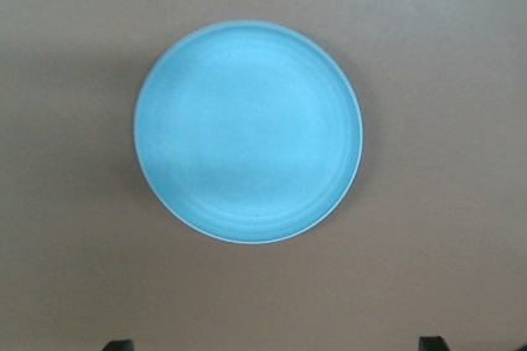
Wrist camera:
Q1. Lateral avoidance of the blue plate near (248, 123): which direction should the gripper move?
A1. right

Q2. Advancing 40 cm: do the gripper fingertips pass the blue plate near (248, 123)? (yes/no)
A2. yes

